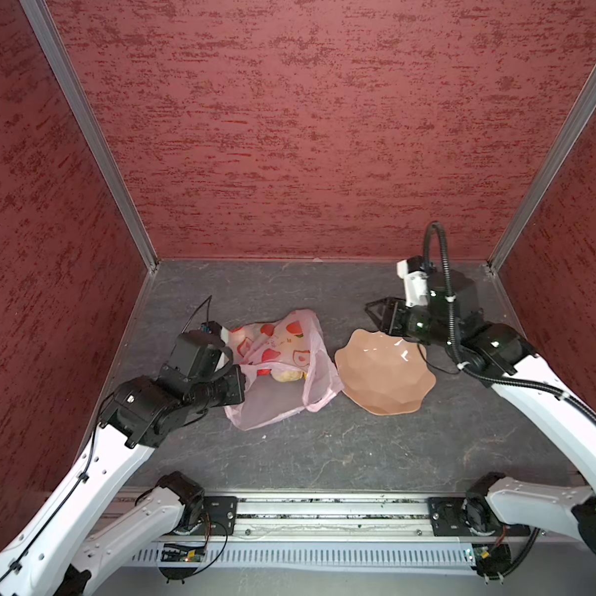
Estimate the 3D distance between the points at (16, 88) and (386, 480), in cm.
110.4
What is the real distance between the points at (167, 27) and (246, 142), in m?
0.28
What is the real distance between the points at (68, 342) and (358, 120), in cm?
87.5
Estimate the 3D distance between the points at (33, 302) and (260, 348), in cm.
48.5
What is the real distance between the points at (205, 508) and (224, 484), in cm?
5.8
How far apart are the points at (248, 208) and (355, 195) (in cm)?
32.5
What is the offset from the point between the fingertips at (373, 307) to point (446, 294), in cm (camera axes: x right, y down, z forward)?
6.4, -2.6, -21.9
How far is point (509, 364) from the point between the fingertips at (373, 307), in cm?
29.3
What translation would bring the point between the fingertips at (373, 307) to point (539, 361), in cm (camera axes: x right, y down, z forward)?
17.8, 6.5, -24.6
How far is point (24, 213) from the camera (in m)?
0.70
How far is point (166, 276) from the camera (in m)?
1.20
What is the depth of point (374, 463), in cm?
82.9
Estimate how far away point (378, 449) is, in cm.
84.8
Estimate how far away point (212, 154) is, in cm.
96.7
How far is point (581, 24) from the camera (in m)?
0.75
